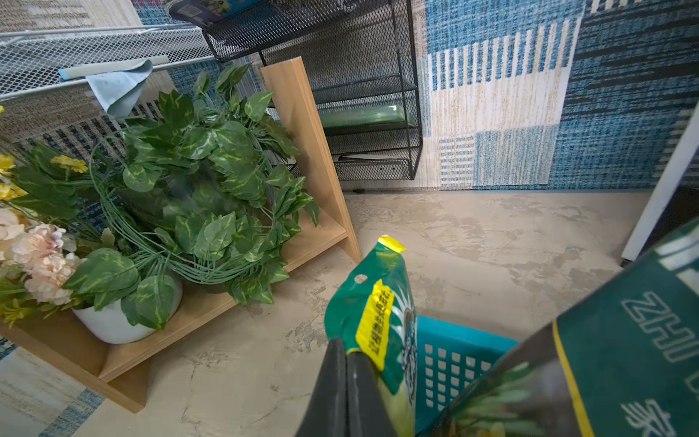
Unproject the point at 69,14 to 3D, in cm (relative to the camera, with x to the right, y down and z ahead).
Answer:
(-39.8, -27.1, 35.3)

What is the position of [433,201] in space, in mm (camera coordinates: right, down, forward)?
(190, -31, 531)

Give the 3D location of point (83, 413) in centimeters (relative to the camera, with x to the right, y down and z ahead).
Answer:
(-39.5, 27.7, 37.0)

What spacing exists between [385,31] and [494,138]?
282mm

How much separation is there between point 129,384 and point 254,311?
0.547ft

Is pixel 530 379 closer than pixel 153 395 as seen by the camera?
Yes

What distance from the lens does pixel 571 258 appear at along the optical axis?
35.1cm

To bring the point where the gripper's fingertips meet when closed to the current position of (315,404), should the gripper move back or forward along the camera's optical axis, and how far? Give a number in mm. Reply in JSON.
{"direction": "back", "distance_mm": 32}

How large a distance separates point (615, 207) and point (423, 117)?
0.35 m

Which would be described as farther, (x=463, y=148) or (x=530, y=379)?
(x=463, y=148)

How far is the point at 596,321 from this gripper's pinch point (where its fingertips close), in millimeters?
109

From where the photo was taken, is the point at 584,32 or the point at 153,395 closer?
the point at 153,395

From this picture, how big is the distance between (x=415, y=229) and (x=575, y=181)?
12.58 inches

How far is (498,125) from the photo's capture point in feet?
1.55

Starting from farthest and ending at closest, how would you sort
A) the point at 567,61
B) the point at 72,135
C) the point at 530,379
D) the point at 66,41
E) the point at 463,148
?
the point at 463,148
the point at 567,61
the point at 72,135
the point at 66,41
the point at 530,379

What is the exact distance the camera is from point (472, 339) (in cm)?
19.2

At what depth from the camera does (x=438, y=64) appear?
0.45 metres

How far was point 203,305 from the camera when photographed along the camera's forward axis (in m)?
0.33

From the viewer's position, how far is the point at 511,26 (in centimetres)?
39.1

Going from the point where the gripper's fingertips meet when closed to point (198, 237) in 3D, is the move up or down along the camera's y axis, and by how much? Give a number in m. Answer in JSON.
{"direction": "up", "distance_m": 0.029}

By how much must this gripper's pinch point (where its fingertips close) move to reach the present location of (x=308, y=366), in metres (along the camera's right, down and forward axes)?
(-0.048, 0.127, 0.217)

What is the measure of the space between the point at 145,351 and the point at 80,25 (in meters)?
0.45

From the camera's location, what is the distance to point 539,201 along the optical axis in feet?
1.48

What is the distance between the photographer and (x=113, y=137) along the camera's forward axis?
0.40 m

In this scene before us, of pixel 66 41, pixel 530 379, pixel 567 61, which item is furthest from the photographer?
pixel 567 61

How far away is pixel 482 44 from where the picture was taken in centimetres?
41.6

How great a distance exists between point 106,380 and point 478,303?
1.525 ft
